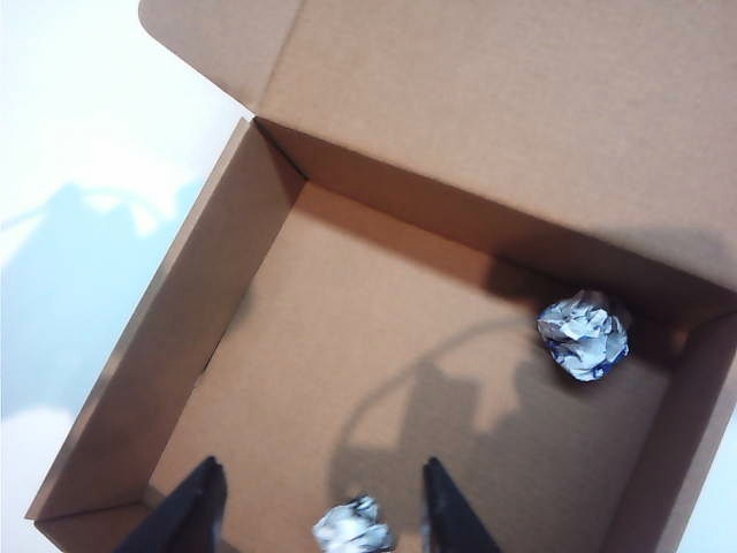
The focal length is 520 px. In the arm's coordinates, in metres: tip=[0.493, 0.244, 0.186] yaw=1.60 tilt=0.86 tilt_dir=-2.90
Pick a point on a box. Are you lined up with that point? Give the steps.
Box: pixel (449, 166)
Where the gripper would land if it went straight down: (434, 451)
Offset right in the image ≈ 0.015 m
Offset up in the image ≈ 0.104 m
Image right, in the arm's axes = (cos(yaw), sin(yaw)) = (cos(1.60), sin(1.60)) = (-0.029, 1.000)
Image up, in the arm's axes = (-sin(yaw), cos(yaw)) = (-1.000, -0.029)
Move = offset right × image right + offset up × image up = 0.015 × (-0.029, 1.000) + 0.104 × (-1.000, -0.029) = (-0.104, 0.012) m
New position = tip + move = (0.493, 0.244) + (-0.104, 0.012) = (0.389, 0.256) m
Length of the move = √((-0.104)² + 0.012²) = 0.105 m
Lined up (within 0.02 m)? 0.105 ≥ 0.02, so no
